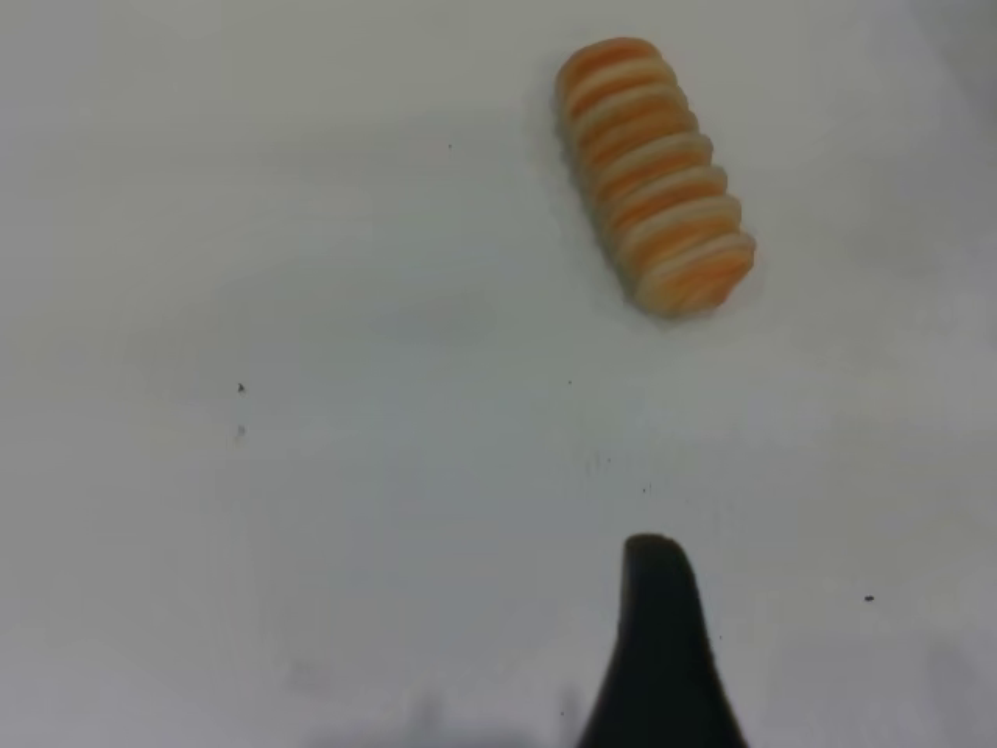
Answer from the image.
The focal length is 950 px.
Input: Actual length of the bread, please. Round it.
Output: End to end, the bread spans about 15 centimetres.
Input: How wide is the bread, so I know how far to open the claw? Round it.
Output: The breadth of the bread is about 7 centimetres.
